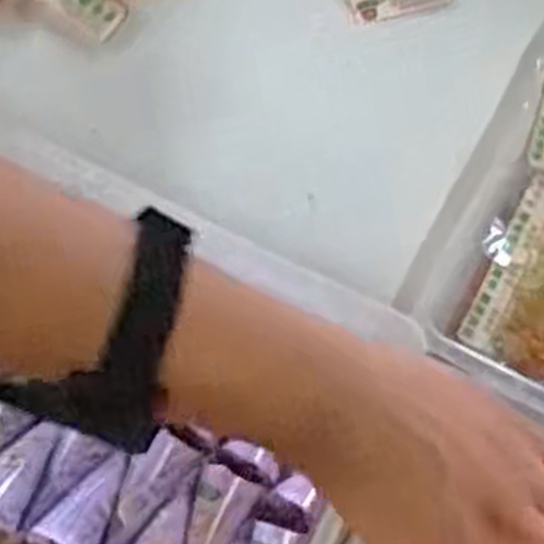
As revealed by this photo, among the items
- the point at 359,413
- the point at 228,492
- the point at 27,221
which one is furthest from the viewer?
the point at 228,492

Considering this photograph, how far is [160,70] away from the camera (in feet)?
2.324

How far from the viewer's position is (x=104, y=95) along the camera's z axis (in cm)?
70.8

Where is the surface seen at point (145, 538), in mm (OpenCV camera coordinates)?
(-69, 146, 586)

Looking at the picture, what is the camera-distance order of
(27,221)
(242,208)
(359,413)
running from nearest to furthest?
(27,221), (359,413), (242,208)

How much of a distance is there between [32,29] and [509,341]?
0.378 metres

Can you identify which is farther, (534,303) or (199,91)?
(199,91)

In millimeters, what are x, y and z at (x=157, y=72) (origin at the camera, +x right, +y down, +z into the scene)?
(-75, -131, 709)

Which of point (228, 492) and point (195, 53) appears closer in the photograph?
point (228, 492)

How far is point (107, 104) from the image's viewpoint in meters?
0.703

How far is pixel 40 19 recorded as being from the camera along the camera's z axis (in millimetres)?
726

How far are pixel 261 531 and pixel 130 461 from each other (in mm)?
84

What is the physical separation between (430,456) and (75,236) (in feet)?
0.507

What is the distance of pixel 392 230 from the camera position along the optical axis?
0.642 meters

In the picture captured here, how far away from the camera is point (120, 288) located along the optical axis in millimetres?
369

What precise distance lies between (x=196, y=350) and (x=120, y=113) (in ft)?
1.146

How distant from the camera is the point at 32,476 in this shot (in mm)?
602

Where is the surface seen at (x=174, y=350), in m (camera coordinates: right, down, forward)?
(-0.034, 0.028, 0.382)

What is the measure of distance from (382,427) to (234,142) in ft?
1.071

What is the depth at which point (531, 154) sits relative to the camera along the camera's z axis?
611mm

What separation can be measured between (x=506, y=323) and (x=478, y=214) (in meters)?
0.069

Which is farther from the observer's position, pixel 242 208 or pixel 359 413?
pixel 242 208

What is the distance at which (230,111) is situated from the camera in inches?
27.33
